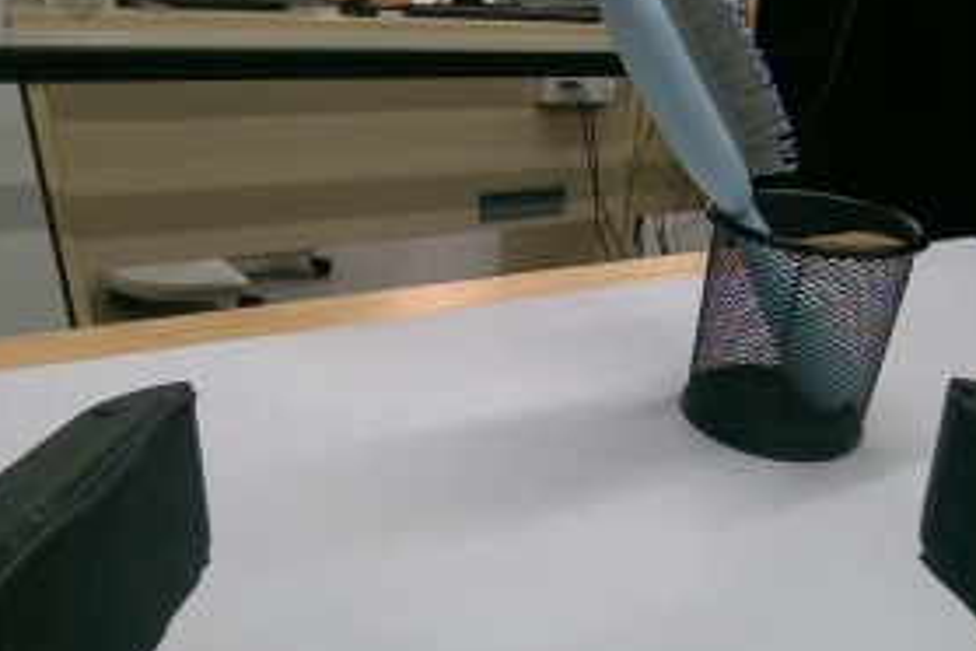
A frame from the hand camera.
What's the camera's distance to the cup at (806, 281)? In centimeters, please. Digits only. 29.4
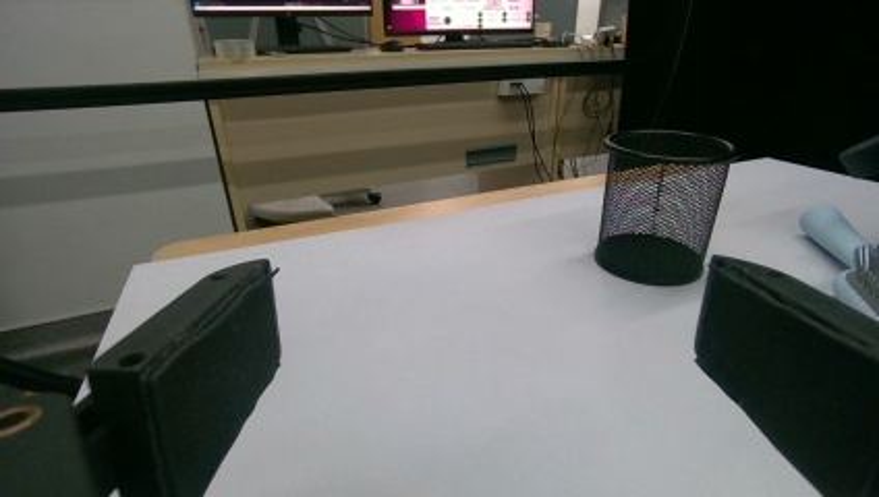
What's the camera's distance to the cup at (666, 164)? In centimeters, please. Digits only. 29.6
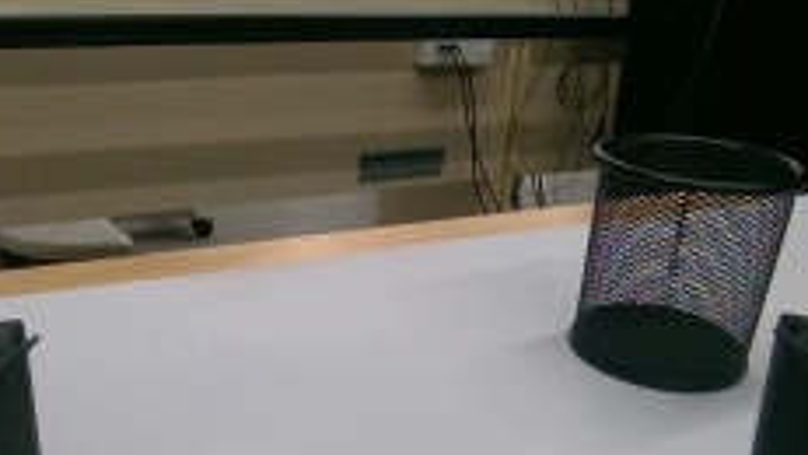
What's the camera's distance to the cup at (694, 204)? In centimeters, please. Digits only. 30.8
